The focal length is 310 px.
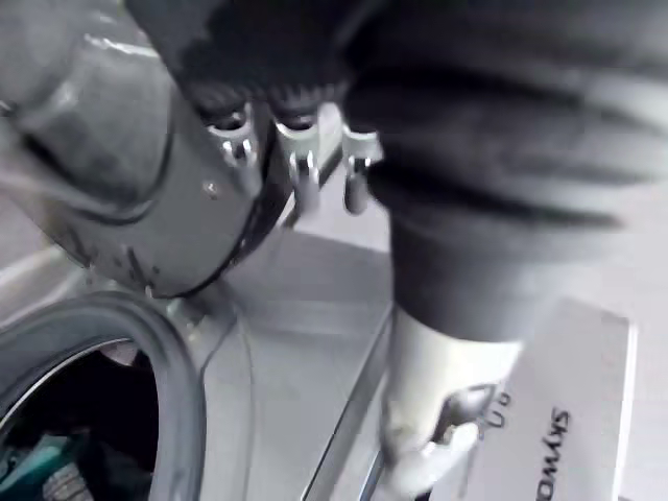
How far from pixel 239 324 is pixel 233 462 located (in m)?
0.101

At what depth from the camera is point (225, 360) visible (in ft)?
0.845

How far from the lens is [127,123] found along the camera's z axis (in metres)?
0.170

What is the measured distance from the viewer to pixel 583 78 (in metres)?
0.038

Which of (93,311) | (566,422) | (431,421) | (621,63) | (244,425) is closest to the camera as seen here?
(621,63)

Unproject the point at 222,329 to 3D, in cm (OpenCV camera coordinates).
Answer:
(-10.3, 6.0, 27.2)

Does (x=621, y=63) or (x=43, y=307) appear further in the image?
(x=43, y=307)

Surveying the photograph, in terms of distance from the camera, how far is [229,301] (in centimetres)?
28.4

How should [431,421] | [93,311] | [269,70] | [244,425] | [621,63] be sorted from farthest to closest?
[93,311], [244,425], [431,421], [269,70], [621,63]

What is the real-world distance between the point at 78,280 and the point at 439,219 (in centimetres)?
46.2

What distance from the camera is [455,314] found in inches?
2.46

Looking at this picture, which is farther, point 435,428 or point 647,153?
point 435,428

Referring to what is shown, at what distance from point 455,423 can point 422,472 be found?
2.2 cm

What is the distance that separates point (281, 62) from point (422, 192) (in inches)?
1.36

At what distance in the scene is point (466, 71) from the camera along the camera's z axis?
41mm

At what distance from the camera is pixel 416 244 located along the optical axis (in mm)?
57

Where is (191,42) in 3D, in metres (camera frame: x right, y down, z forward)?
(-0.029, -0.041, 0.060)

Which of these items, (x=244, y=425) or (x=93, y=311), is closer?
(x=244, y=425)

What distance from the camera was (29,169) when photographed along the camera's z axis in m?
0.167

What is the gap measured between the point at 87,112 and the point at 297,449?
235mm

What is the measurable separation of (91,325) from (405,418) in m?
0.409

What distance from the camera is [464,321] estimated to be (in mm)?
63

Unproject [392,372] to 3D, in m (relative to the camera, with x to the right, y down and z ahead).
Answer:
(0.014, 0.030, 0.084)
